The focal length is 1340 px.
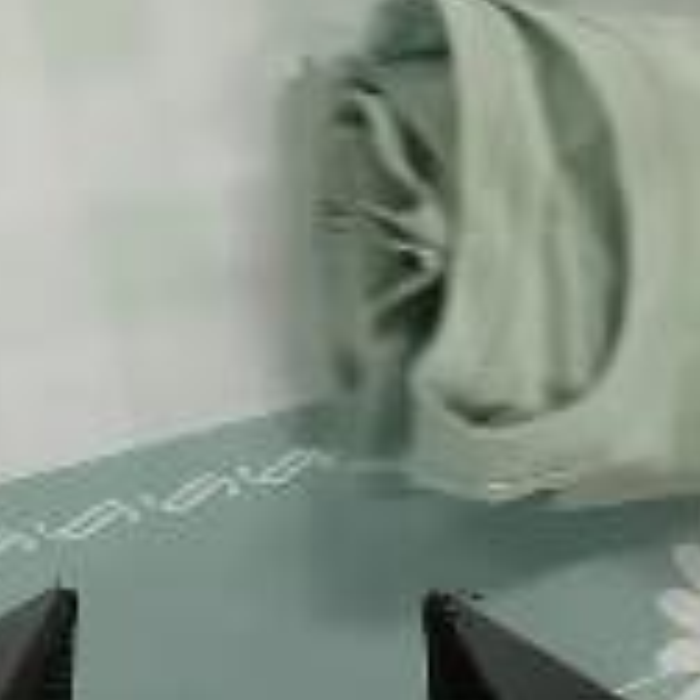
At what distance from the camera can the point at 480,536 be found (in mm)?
468

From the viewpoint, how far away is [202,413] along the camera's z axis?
0.43m

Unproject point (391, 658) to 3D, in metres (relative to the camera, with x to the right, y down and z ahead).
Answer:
(0.014, 0.105, 0.450)

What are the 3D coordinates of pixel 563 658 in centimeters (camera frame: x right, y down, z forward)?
(7.7, 11.1, 48.0)

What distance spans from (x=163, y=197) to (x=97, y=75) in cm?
4.3

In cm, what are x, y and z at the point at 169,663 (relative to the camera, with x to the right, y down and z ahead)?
(-5.7, 10.0, 41.6)

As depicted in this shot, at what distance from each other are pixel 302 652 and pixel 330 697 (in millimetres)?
18

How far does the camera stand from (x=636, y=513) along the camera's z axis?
1.630 feet

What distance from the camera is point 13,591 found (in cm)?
39.7

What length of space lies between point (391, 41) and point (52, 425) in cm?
17.2

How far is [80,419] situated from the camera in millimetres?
409

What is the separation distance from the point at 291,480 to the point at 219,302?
63mm

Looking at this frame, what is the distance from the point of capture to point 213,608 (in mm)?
424

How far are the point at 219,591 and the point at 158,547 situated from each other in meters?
0.03

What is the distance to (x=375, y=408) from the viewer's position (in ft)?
1.45

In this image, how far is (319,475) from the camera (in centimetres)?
44.3

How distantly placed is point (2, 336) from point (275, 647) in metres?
0.13

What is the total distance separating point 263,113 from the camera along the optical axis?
17.39 inches
